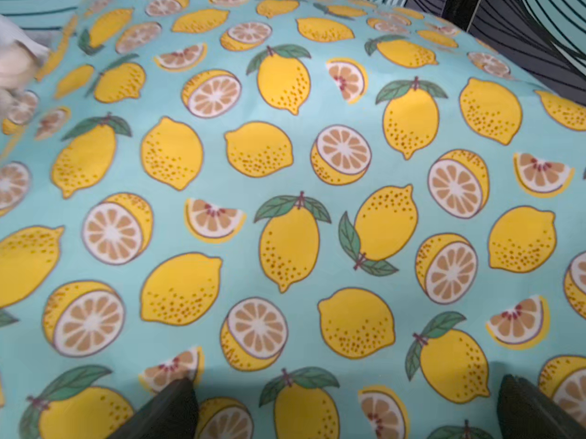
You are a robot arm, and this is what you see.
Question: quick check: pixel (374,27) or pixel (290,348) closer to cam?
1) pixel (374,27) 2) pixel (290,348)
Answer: 2)

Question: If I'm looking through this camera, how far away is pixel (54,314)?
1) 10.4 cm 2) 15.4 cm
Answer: 1)

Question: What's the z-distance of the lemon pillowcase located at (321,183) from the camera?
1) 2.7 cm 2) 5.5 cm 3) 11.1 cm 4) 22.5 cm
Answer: 3)

